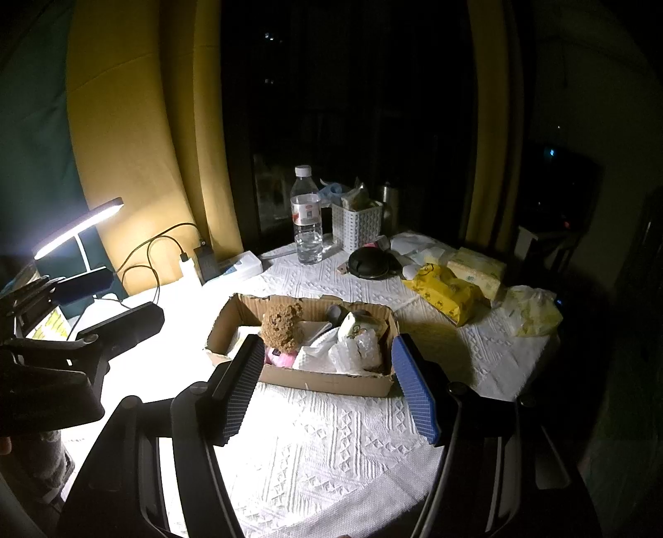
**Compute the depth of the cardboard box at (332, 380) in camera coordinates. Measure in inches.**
The cardboard box at (332, 380) sits about 11.6 in away.

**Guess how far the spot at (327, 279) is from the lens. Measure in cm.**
About 55.0 cm.

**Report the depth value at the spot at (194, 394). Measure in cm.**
Its depth is about 7.0 cm.

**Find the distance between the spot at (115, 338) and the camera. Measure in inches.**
3.3 in from the camera.

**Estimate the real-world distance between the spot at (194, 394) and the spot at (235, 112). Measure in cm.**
roughly 54.9 cm

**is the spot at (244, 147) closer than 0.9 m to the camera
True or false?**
true

